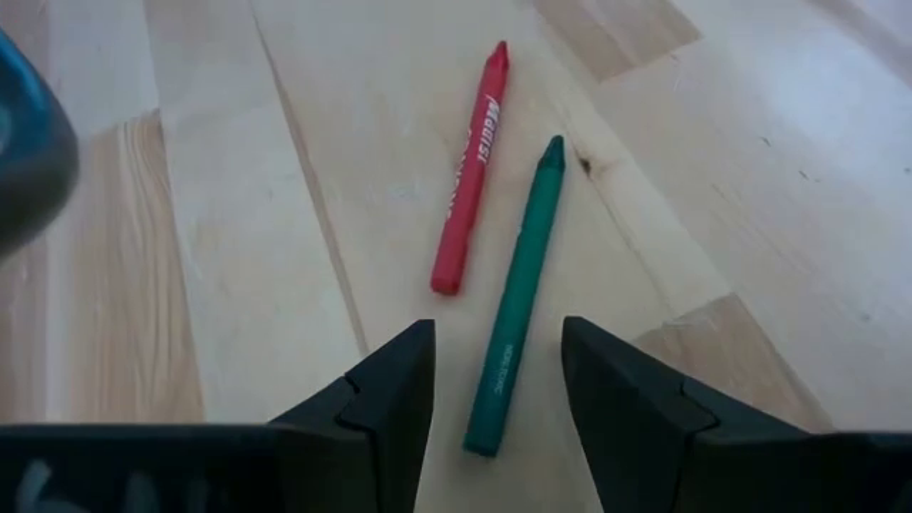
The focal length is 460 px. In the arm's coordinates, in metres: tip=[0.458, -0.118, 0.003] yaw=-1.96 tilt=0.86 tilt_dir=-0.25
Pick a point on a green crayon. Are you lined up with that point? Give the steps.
Green crayon: pixel (517, 299)
Where the gripper would land if lowered straight down: (501, 342)
Offset right in the image ≈ 0.004 m
Offset up in the image ≈ 0.010 m
Image right, in the arm's axes = (cos(yaw), sin(yaw)) = (cos(-1.96), sin(-1.96)) = (-0.379, -0.925)
Image up, in the arm's axes = (-sin(yaw), cos(yaw)) = (0.925, -0.379)
Move = offset right · image right + offset up · image up = 0.004 · (-0.379, -0.925) + 0.010 · (0.925, -0.379) = (0.008, -0.007) m
Target = tip + move = (0.458, -0.118) + (0.008, -0.007) = (0.466, -0.125) m
Distance to move = √(0.008² + (-0.007)²) = 0.011 m
Lined up (within 0.02 m)? 0.011 < 0.02, so yes
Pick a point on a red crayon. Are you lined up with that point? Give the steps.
Red crayon: pixel (468, 175)
Where the gripper would land if lowered straight down: (501, 342)
Offset right in the image ≈ -0.008 m
Offset up in the image ≈ 0.048 m
Image right, in the arm's axes = (cos(yaw), sin(yaw)) = (cos(-1.96), sin(-1.96)) = (-0.379, -0.925)
Image up, in the arm's axes = (-sin(yaw), cos(yaw)) = (0.925, -0.379)
Move = offset right · image right + offset up · image up = -0.008 · (-0.379, -0.925) + 0.048 · (0.925, -0.379) = (0.047, -0.011) m
Target = tip + move = (0.458, -0.118) + (0.047, -0.011) = (0.505, -0.129) m
Distance to move = √(0.047² + (-0.011)²) = 0.048 m
Lined up (within 0.02 m)? 0.048 ≥ 0.02, so no
